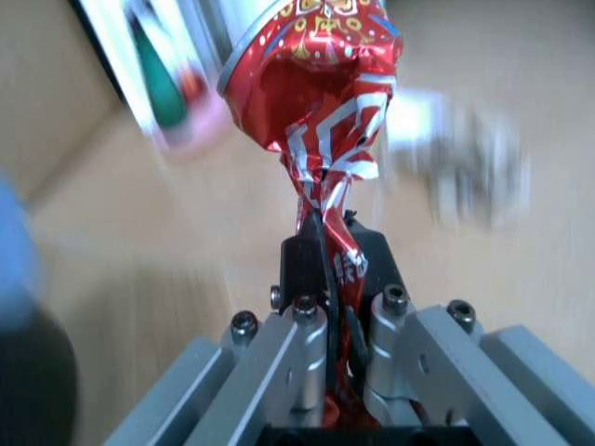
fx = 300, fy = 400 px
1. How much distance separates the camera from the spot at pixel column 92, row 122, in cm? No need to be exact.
82 cm
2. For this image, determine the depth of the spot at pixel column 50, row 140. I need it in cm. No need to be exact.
73 cm
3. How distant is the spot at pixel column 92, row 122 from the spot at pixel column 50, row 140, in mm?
111 mm
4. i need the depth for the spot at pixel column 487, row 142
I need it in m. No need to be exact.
0.40 m
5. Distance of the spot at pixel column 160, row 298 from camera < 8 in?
no
